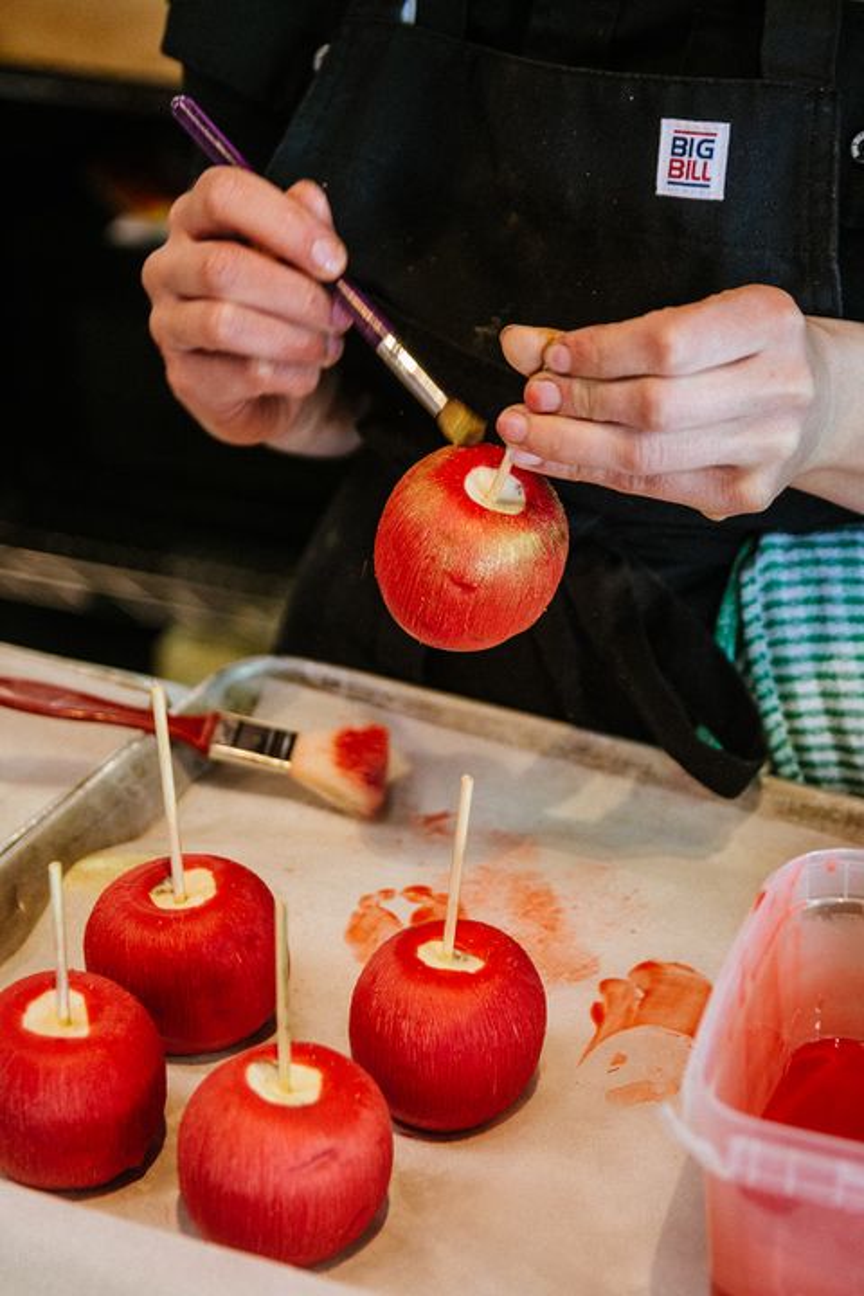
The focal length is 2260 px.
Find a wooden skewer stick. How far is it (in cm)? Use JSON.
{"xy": [168, 791], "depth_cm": 83.3}
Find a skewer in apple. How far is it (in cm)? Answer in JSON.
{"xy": [186, 936], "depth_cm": 83.1}
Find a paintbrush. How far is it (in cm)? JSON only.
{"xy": [351, 297], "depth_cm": 93.9}
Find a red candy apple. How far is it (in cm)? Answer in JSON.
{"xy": [285, 1154], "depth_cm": 73.4}
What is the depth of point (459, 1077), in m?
0.80
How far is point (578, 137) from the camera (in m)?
0.95
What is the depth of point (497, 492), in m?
0.85
